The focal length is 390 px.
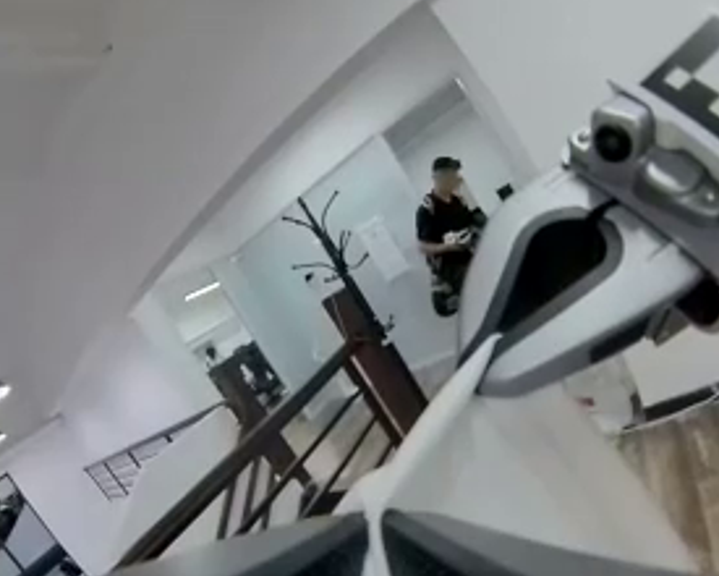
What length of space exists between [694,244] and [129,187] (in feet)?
10.242

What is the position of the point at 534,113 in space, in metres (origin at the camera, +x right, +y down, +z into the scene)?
(0.706, -0.718, 1.477)

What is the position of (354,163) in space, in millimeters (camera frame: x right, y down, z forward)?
(-52, -1253, 3906)

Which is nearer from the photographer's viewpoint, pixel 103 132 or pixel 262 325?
pixel 103 132

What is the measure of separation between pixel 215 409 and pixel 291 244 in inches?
81.61

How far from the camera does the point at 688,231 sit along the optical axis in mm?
137

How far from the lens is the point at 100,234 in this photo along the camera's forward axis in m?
2.908

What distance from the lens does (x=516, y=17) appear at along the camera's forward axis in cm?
137.0

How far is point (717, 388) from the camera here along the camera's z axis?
1.435 metres

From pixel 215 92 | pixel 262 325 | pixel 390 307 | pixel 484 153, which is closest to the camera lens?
pixel 215 92

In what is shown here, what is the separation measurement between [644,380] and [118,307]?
383.0 centimetres

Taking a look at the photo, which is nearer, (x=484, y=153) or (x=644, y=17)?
(x=644, y=17)

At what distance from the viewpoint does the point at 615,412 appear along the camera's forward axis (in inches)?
70.40

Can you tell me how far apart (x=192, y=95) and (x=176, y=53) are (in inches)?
11.17

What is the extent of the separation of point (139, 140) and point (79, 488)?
6.694 meters

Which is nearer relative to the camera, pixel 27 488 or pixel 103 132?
pixel 103 132

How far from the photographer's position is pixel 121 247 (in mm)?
2858

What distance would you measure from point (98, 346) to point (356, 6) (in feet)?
14.405

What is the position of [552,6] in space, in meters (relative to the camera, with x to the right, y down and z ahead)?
(0.746, -1.116, 1.297)

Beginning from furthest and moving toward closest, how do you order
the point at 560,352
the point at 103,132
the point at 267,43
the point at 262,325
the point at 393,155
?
the point at 262,325, the point at 393,155, the point at 103,132, the point at 267,43, the point at 560,352

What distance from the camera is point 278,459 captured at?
3.130 m

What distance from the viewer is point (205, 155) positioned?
2.230 meters

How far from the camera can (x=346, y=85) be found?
1.985m
